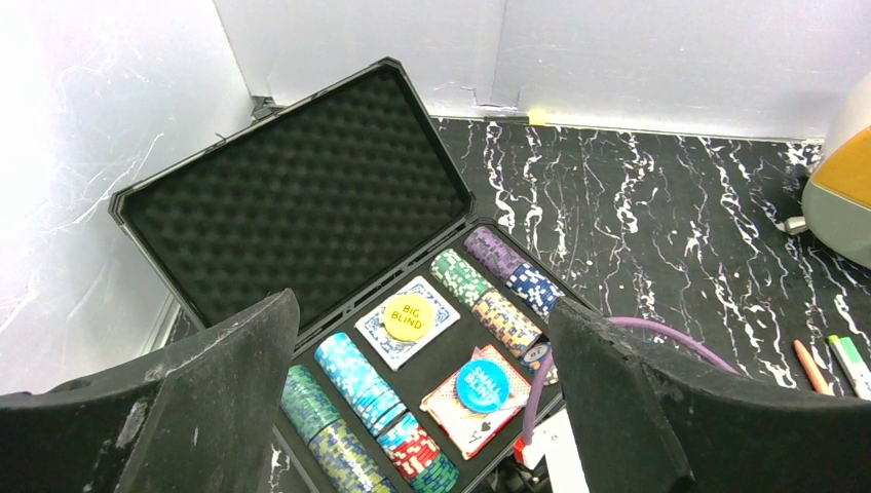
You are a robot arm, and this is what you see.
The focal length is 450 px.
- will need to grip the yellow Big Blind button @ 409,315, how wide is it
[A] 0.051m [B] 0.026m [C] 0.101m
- A
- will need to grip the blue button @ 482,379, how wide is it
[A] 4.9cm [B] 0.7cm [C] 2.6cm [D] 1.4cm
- A
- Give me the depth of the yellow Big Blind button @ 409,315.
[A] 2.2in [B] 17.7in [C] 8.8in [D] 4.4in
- B
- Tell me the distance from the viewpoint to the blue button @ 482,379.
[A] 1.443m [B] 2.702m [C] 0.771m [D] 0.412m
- D
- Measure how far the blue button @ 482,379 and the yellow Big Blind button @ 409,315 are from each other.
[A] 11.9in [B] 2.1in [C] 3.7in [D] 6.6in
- C
